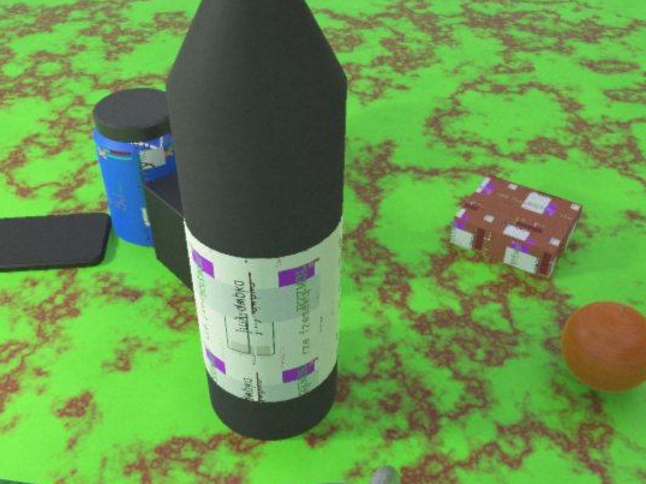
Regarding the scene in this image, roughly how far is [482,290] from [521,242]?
2.03 inches

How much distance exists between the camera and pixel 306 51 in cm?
30.6

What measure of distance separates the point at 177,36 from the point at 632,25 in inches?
25.64

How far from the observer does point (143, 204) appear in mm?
563

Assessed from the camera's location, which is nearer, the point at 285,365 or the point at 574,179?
the point at 285,365

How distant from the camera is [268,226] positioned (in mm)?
338

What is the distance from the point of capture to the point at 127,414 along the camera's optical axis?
18.27 inches

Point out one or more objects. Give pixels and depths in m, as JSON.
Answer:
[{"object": "phone", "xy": [25, 243], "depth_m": 0.588}, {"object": "jar", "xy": [132, 155], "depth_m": 0.533}, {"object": "box", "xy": [516, 225], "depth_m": 0.579}, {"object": "bottle", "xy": [262, 191], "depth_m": 0.325}]

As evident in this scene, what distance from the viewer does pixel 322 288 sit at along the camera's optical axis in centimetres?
38.4

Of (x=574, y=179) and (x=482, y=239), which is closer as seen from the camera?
(x=482, y=239)

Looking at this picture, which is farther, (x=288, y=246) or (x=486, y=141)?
(x=486, y=141)

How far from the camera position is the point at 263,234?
0.341 m

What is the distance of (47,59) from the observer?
34.80 inches

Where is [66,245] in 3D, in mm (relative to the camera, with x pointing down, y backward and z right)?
(3, -586, -216)

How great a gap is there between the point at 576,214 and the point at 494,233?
7.9cm

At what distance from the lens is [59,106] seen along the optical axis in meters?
0.789

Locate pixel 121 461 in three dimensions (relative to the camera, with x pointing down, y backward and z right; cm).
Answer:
(13.8, -43.7, -12.6)

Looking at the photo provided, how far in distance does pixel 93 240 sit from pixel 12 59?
42.3 centimetres
